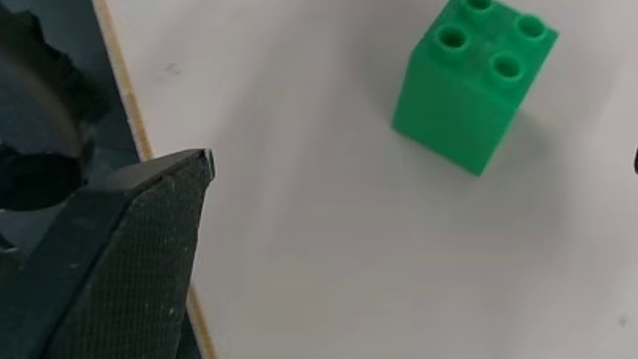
**Could you tell me the width of the green cube?**
1.2 in.

**Whats the length of the green cube**
1.8 in.

